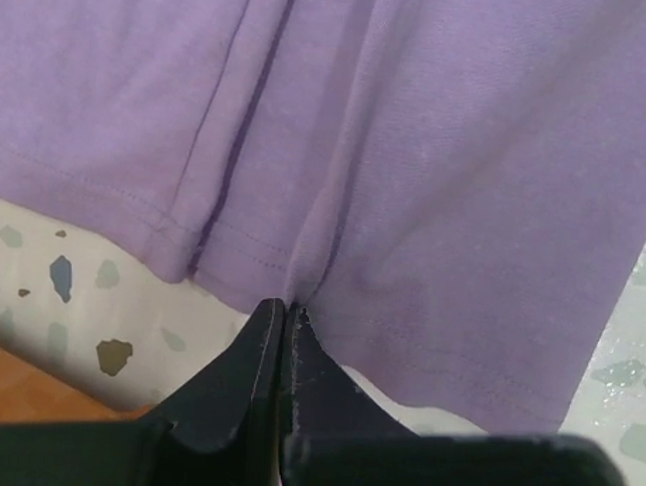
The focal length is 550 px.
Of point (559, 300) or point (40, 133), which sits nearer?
point (559, 300)

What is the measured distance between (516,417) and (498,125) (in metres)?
0.098

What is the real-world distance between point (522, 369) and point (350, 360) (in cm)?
5.8

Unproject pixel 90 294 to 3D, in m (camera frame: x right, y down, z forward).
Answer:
(-0.095, 0.021, 0.224)

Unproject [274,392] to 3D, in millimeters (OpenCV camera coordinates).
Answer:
(-8, 23, 88)

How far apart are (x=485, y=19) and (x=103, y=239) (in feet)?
0.528

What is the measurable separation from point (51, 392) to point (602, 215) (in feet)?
0.653

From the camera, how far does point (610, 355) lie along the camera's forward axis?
17.8cm

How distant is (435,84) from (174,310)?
0.128 meters

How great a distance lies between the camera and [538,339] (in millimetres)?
181

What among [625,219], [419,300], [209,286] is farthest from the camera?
[209,286]

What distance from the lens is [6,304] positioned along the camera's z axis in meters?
0.236

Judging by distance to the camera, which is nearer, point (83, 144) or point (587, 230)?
point (587, 230)

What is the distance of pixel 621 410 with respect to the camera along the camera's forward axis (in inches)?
7.14

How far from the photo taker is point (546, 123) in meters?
0.166

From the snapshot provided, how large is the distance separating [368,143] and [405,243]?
0.035 metres

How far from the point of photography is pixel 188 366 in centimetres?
22.0

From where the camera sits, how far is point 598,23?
0.514 feet

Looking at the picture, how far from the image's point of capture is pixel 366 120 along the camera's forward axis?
0.179 metres

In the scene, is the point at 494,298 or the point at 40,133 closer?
the point at 494,298

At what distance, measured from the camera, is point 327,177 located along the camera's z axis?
0.186 m

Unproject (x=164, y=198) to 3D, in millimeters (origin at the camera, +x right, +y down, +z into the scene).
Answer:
(-59, -17, 204)

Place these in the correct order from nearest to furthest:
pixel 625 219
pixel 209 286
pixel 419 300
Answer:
pixel 625 219 → pixel 419 300 → pixel 209 286
